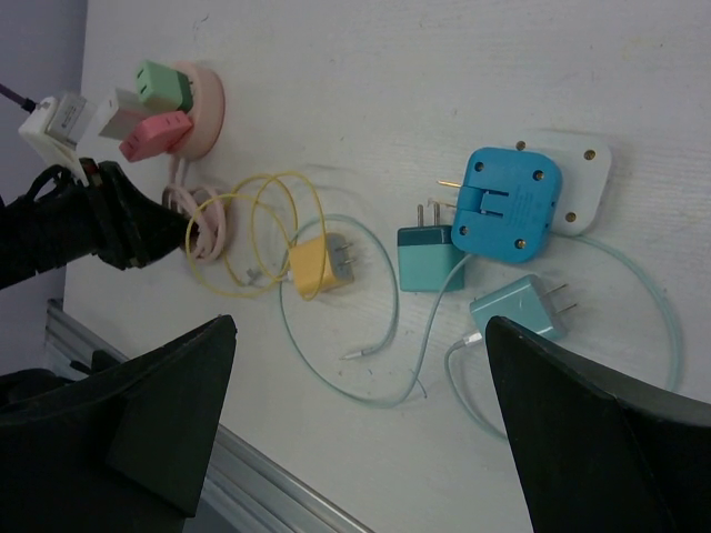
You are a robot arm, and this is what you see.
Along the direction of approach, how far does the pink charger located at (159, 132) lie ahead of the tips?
Approx. 28.0 cm.

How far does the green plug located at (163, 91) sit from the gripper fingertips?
Approx. 37.4 cm.

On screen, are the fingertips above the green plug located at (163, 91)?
No.

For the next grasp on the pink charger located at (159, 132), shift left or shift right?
Left.

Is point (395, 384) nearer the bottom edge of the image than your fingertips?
Yes.

